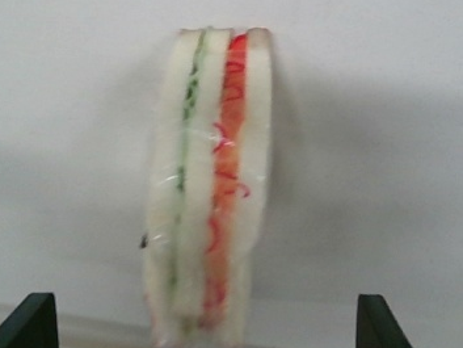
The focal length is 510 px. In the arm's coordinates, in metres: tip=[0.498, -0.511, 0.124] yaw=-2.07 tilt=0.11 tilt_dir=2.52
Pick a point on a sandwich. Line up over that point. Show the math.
Sandwich: pixel (209, 225)
Going straight down, the gripper lands at: (218, 246)
Error right in the picture ≈ -0.004 m
Error up in the picture ≈ 0.006 m
Picture right, in the arm's axes = (cos(yaw), sin(yaw)) = (cos(-2.07), sin(-2.07)) = (-0.479, -0.878)
Picture up, in the arm's axes = (-sin(yaw), cos(yaw)) = (0.878, -0.479)
Move = error right × picture right + error up × picture up = -0.004 × (-0.479, -0.878) + 0.006 × (0.878, -0.479) = (0.007, 0.001) m
New position = tip + move = (0.498, -0.511) + (0.007, 0.001) = (0.505, -0.510) m
Distance to move = √(0.007² + 0.001²) = 0.007 m
Lined up before moving (within 0.02 m)? 0.007 < 0.02, so yes
